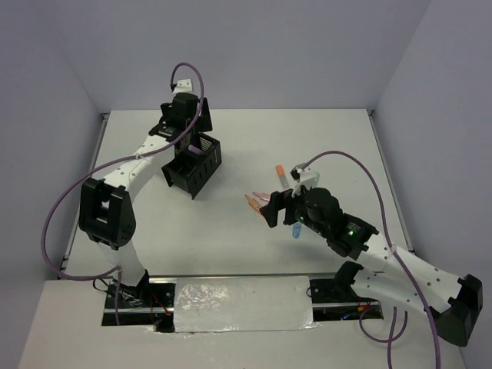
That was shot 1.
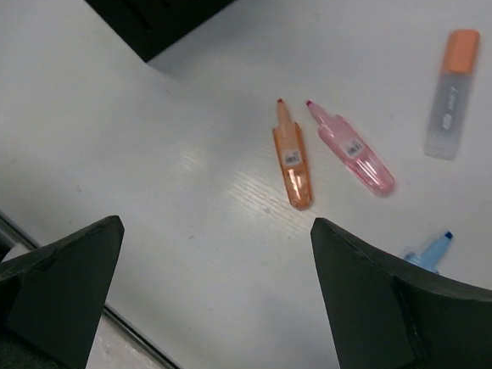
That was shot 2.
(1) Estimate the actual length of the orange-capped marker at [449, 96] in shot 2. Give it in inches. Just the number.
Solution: 4.6
